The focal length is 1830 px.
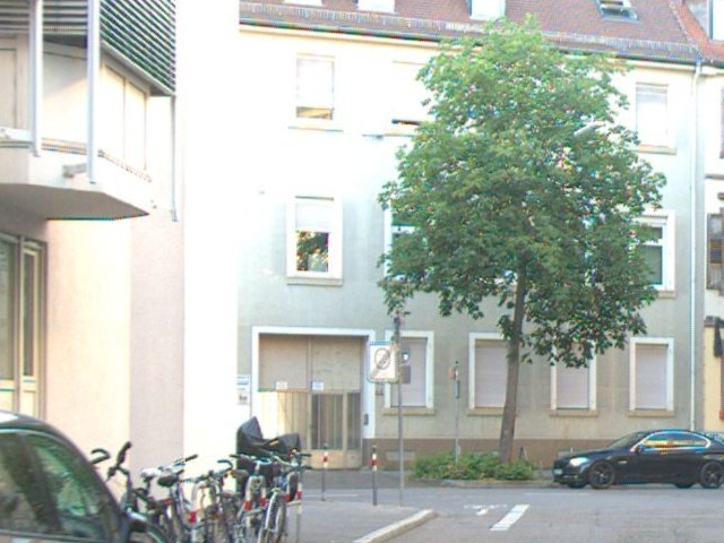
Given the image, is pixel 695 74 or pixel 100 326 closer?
pixel 100 326

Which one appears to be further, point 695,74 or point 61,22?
point 695,74

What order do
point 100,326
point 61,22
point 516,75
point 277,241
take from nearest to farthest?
point 61,22, point 100,326, point 516,75, point 277,241

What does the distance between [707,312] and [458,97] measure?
13.2 metres

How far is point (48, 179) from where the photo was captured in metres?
16.9

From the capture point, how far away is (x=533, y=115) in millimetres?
46472

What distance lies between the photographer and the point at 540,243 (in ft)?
146

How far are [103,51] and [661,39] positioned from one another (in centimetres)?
4140

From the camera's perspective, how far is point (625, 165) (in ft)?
156

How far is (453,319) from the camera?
175 ft

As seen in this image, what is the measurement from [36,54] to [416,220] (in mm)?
29646

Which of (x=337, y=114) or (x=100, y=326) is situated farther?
(x=337, y=114)

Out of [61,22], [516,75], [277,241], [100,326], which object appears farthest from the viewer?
[277,241]

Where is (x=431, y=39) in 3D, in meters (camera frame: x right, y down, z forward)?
(2.02, -6.33, 53.20)

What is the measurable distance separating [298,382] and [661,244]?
38.6 ft

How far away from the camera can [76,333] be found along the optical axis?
799 inches

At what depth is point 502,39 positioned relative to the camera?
48271 millimetres

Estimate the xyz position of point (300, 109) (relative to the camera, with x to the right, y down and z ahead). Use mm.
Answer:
(-1658, -4304, 52707)

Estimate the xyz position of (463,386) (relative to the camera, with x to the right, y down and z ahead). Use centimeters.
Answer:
(291, 314, 5311)

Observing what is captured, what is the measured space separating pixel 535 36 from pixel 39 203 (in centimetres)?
3791

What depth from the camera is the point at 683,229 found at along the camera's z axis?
55.2 meters

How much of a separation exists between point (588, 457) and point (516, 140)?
24.9ft

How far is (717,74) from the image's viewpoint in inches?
2195
